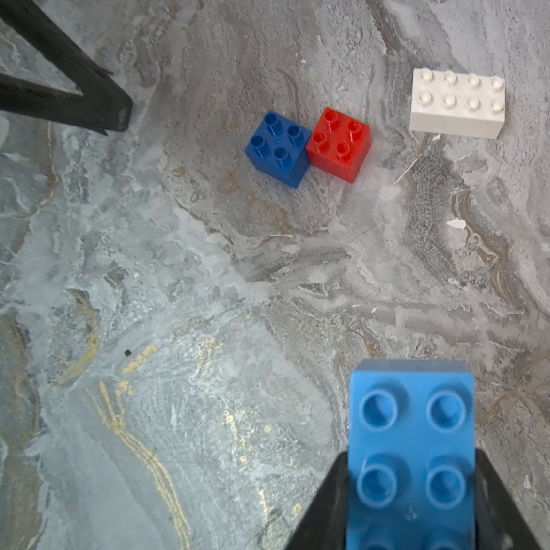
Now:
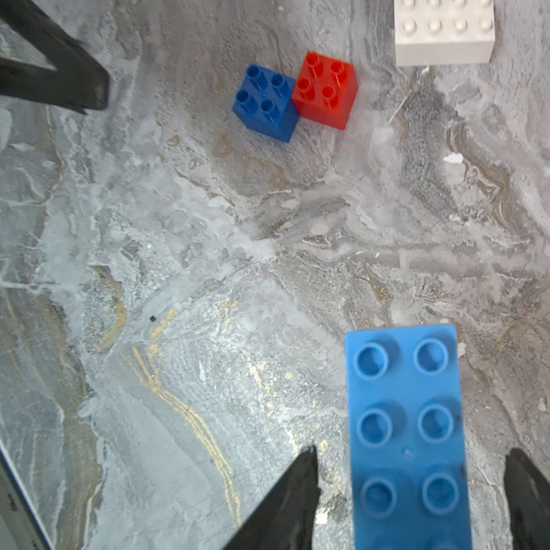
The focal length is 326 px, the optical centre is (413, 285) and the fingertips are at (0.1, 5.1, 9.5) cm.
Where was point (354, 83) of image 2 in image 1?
[367, 141]
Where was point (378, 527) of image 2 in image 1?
out of view
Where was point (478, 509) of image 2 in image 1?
out of view
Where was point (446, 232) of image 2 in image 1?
[443, 294]
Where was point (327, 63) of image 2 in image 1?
[344, 121]
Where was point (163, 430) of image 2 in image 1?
[120, 478]
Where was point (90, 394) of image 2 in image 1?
[43, 431]
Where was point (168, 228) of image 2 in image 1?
[159, 258]
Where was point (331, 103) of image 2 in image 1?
[343, 158]
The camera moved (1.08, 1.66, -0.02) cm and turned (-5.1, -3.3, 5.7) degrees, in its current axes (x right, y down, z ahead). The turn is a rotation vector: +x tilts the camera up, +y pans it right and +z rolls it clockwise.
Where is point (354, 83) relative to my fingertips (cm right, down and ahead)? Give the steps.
In image 1: (367, 141)
Lens distortion: small, but non-square pixels can throw off triangulation
Depth by eye ≈ 21.3 cm
Right of the camera ≈ -3.8 cm
Down from the camera ≈ -12.3 cm
From the fingertips = (right, down, depth) - fingertips = (-3.8, -12.3, 21.3) - (0.1, 5.1, 9.5) = (-3.9, -17.4, 11.8) cm
Between the fingers? no
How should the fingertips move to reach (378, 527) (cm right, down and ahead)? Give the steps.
In image 1: out of view, so can't triangulate
Depth by eye ≈ 8.2 cm
Right of the camera ≈ -0.9 cm
Down from the camera ≈ 5.7 cm
From the fingertips = (right, down, depth) - fingertips = (-0.9, 5.7, 8.2) - (0.1, 5.1, 9.5) = (-1.0, 0.6, -1.3) cm
Between the fingers? yes
